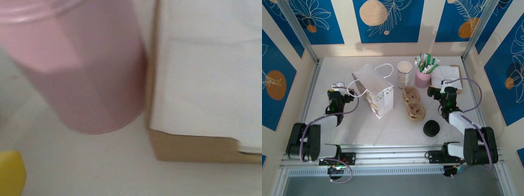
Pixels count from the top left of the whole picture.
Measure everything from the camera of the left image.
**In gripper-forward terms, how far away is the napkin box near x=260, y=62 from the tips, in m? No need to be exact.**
Approximately 0.13 metres.

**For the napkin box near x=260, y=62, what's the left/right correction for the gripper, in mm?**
81 millimetres right.

